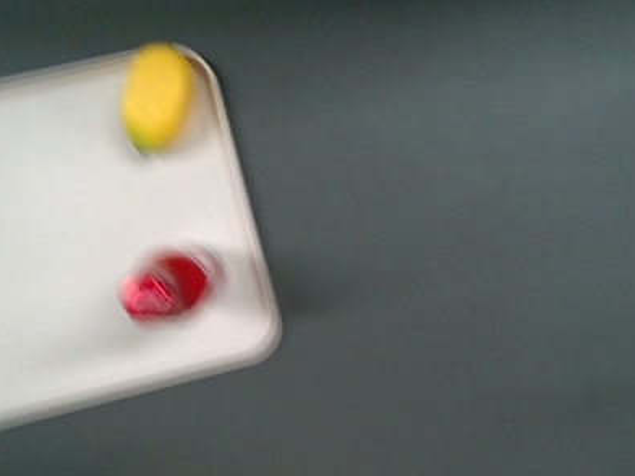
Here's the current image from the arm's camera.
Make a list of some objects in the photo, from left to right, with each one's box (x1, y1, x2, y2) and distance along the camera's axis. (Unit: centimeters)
1. red bottle: [120, 251, 220, 322]; 43.1 cm
2. yellow mango: [121, 44, 193, 151]; 48.8 cm

